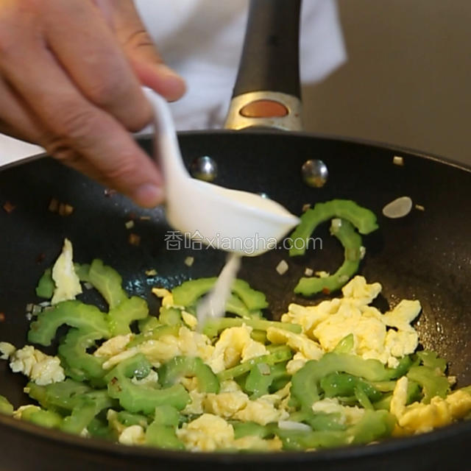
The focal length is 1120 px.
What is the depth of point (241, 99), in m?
0.629
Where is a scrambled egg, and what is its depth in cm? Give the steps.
Pixel: (358, 324)
Edge pixels: (282, 317), (416, 332)
Apparent span = √((416 - 282)² + (332 - 317)²) = 135 px
Real span ≈ 7.0 cm
Depth = focal length × real span / apparent span = 1120 × 7.0 / 135 = 58.1 cm
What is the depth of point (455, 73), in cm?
78.5
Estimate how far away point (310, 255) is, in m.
0.623
